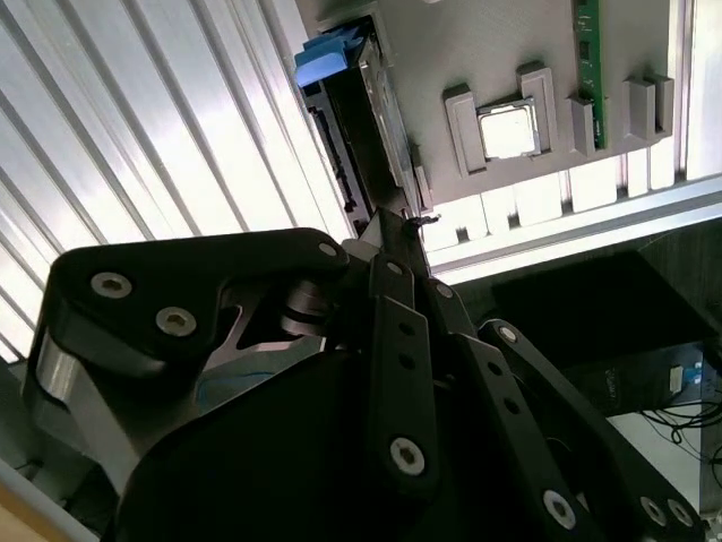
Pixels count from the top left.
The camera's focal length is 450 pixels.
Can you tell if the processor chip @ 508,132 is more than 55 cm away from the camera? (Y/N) N.
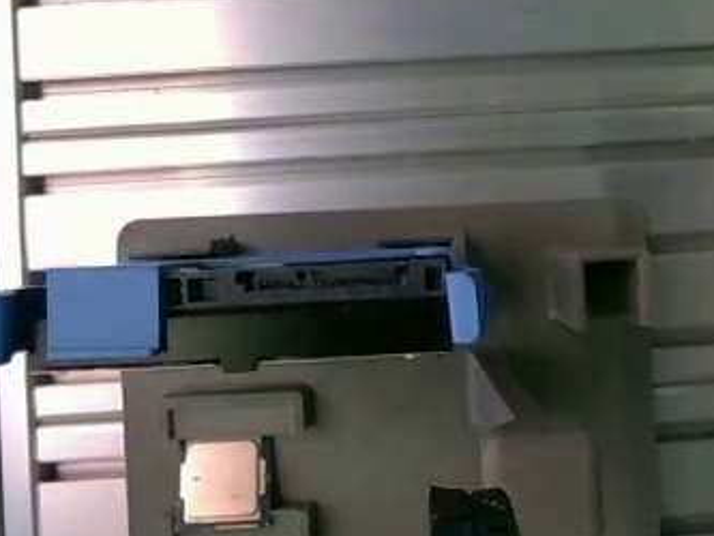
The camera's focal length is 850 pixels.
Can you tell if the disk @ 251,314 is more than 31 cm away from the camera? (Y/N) N.
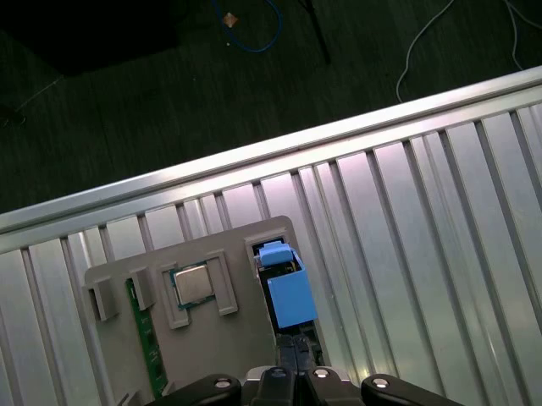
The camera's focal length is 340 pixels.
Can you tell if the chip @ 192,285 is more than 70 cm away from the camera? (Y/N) N.
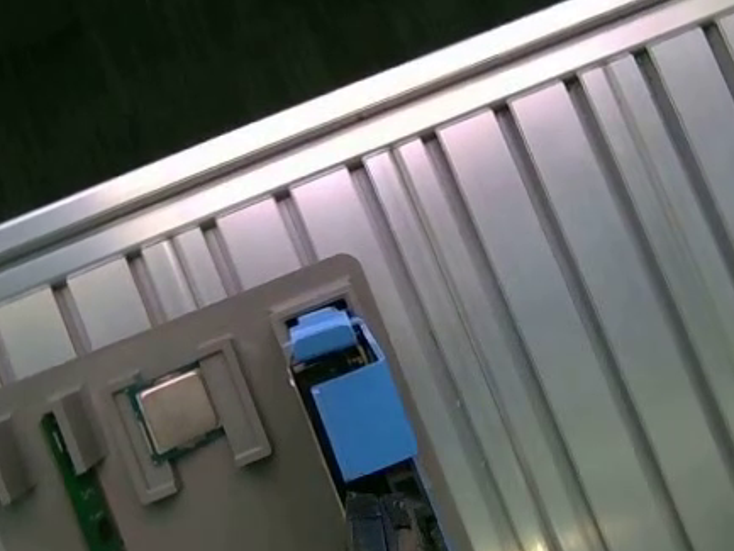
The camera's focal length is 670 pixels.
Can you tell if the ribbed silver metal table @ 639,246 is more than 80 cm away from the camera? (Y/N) N.
